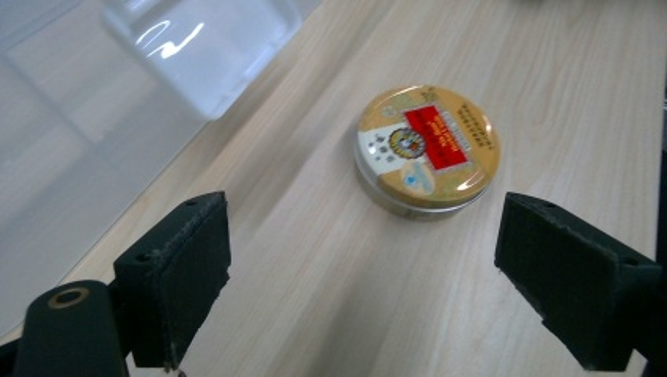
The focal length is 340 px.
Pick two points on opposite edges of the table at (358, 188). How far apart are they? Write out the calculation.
Real size ≈ 27.3 cm
Edge pixels: (148, 188), (656, 188)
Size in the image = 656 - 148 = 508 px
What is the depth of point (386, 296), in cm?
15.4
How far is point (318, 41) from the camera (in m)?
0.229
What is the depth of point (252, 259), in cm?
15.8
